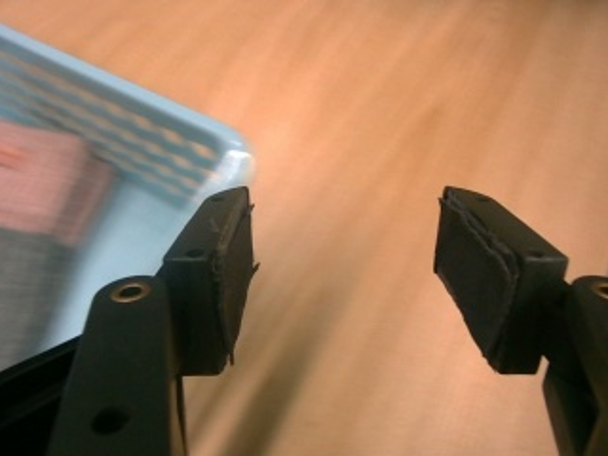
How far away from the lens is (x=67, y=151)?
21.2 cm

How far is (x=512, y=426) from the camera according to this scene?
176 mm

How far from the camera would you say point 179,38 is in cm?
29.6

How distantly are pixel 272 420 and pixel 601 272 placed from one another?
0.18m

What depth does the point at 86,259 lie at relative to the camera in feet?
0.71

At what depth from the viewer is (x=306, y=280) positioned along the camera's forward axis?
20.9 centimetres

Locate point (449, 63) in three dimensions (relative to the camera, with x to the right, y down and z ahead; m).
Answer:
(0.100, -0.114, 0.281)

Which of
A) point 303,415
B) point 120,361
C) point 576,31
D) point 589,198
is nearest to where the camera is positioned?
point 120,361

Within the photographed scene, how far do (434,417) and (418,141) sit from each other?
0.505 feet

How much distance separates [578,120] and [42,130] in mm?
312

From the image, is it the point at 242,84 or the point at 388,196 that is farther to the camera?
the point at 242,84

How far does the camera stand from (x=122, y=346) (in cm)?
6.1

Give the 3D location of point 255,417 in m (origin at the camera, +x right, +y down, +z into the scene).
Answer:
(-0.021, 0.082, 0.180)

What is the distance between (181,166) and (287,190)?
0.07 metres

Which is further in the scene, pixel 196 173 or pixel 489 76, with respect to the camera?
pixel 489 76

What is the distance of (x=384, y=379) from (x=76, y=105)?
186mm

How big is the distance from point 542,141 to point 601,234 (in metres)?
0.07

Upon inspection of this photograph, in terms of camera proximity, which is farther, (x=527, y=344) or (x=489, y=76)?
(x=489, y=76)

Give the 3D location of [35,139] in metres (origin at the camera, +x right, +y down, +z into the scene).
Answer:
(-0.137, -0.045, 0.214)

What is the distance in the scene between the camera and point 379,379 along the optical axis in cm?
18.7

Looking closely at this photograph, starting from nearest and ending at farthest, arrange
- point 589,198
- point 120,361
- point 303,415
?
point 120,361
point 303,415
point 589,198

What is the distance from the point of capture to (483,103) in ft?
0.86

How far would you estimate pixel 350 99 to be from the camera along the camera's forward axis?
0.27 metres
